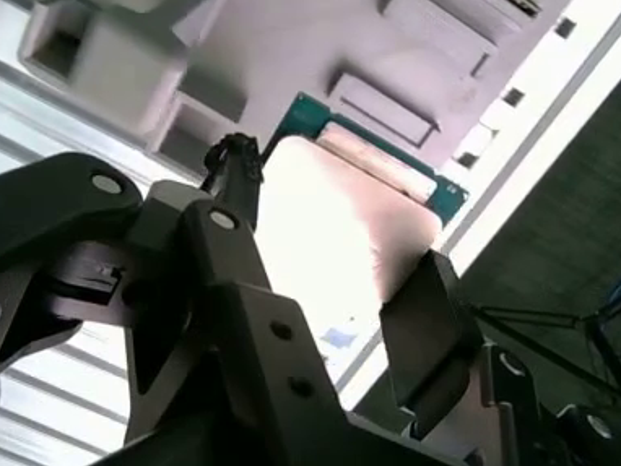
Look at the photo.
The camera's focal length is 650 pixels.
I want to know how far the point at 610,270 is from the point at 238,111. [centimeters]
The real-world distance between the point at 610,270 and the point at 238,111 is approximately 121.9 centimeters.
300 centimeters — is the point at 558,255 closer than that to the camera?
Yes
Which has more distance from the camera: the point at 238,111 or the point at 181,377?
Depth comparison of the point at 181,377 and the point at 238,111: the farther is the point at 238,111.
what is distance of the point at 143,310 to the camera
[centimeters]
In this image, the depth of the point at 143,310 is roughly 11.0 centimeters.
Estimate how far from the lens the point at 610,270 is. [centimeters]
The point at 610,270 appears at a camera distance of 133.9 centimeters.
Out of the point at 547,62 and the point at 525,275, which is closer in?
Of the point at 547,62 and the point at 525,275, the lower depth value goes to the point at 547,62.
